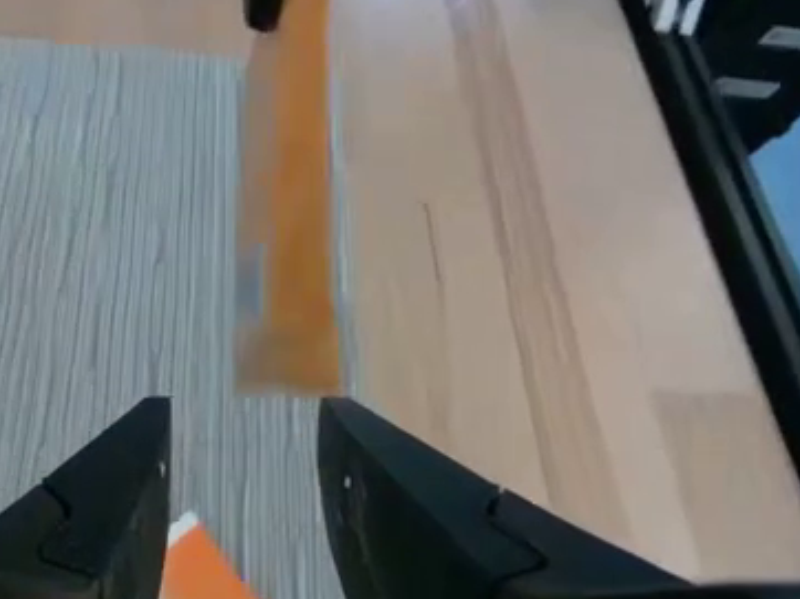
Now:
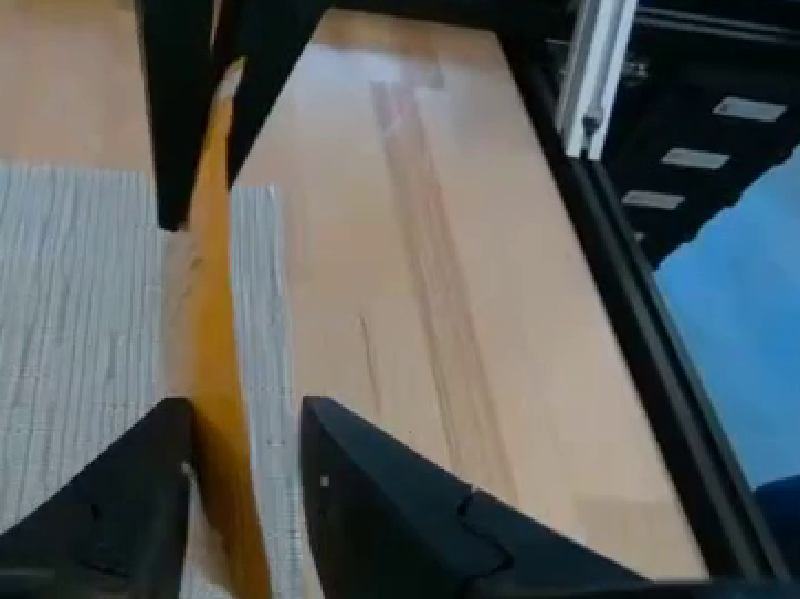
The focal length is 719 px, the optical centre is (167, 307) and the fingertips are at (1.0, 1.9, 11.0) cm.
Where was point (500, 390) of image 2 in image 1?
[574, 280]
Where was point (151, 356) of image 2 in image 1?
[204, 236]
